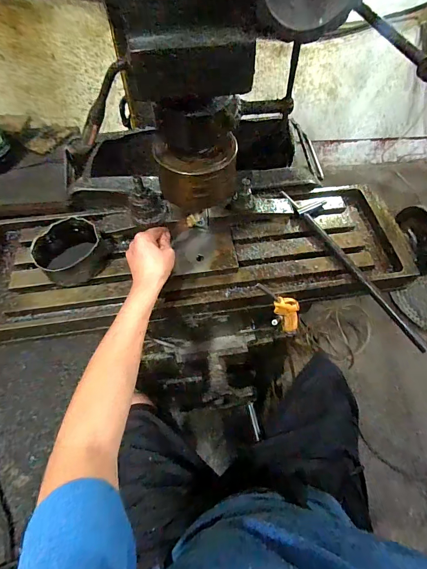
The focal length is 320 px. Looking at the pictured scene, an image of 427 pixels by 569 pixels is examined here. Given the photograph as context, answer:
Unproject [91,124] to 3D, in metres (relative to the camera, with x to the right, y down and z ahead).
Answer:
(-0.142, -0.188, 0.368)

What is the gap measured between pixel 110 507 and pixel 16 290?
15.83 inches

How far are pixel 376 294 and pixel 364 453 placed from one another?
0.933 m

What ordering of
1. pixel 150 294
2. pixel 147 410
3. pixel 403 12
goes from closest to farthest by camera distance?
pixel 150 294 → pixel 147 410 → pixel 403 12

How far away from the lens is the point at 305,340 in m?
1.409

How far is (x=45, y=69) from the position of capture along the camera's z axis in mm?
1437

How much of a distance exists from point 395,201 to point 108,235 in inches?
78.72

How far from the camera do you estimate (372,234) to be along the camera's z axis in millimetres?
651

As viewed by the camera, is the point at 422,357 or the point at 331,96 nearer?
the point at 422,357

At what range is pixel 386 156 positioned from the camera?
1.943 meters

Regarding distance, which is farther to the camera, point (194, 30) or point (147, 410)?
point (147, 410)

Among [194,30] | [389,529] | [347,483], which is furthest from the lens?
[389,529]

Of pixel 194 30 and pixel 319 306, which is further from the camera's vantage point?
pixel 319 306

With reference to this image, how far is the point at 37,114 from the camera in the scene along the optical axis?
156.8 centimetres

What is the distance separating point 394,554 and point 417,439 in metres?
1.240

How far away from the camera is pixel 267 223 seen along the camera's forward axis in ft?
2.061

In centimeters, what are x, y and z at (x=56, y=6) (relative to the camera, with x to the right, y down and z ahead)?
(-62.9, -111.9, 123.3)

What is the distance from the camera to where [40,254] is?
0.573 meters

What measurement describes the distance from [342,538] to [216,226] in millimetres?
474

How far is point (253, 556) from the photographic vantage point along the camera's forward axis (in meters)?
0.315

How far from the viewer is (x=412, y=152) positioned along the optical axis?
1.903 metres

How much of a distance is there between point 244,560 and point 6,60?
184.3 centimetres

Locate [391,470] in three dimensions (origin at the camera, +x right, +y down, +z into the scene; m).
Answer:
(0.643, 0.663, 1.188)
